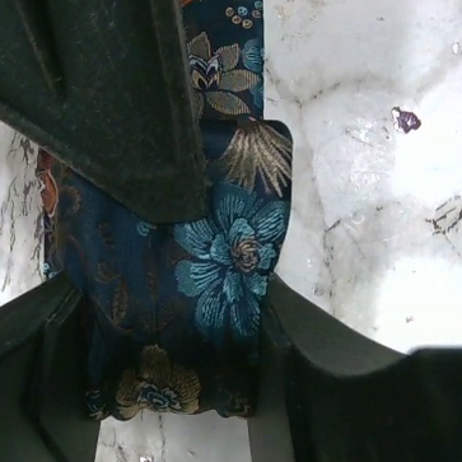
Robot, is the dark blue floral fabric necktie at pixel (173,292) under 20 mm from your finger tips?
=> Nope.
